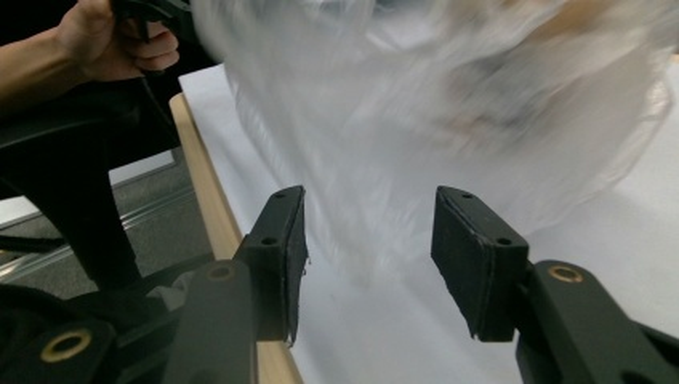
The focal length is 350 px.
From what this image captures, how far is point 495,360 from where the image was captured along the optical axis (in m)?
0.181

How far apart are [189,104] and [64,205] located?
0.196 meters

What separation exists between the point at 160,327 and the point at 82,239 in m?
0.512

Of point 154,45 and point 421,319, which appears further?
point 154,45

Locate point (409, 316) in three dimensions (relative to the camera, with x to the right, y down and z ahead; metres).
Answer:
(0.042, 0.074, 0.206)

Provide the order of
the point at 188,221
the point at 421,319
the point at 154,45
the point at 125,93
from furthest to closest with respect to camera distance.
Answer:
the point at 188,221
the point at 125,93
the point at 154,45
the point at 421,319

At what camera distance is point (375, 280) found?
22.7cm

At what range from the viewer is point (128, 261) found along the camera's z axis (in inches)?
20.54

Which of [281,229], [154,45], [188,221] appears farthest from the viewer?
[188,221]

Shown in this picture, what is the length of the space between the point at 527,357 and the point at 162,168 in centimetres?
176.5

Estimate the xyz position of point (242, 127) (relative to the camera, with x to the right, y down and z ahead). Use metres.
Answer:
(-0.110, -0.073, 0.397)

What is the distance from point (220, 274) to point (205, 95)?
1.530ft

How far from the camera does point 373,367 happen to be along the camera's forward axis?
0.188 meters

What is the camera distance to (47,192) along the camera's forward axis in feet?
1.330

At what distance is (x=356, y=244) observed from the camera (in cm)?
24.2

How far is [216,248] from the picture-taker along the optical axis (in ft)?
0.947

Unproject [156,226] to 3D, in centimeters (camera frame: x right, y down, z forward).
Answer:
(-71.0, 13.5, 134.6)

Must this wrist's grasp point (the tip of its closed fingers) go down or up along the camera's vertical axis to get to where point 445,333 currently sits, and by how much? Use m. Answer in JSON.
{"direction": "down", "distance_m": 0.074}

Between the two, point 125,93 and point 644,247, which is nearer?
point 644,247

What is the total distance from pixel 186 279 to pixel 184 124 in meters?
0.197

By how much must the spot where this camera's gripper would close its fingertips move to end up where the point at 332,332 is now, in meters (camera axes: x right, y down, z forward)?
(-0.013, 0.077, 0.094)

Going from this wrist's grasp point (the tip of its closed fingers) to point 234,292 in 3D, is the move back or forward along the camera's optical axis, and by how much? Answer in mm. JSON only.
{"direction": "back", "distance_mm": 49}

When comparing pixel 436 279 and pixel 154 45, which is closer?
pixel 436 279

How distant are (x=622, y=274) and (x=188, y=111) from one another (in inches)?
19.15

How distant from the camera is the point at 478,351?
186 mm

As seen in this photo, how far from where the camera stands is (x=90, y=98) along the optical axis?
397 mm

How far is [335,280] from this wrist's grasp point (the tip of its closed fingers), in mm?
131
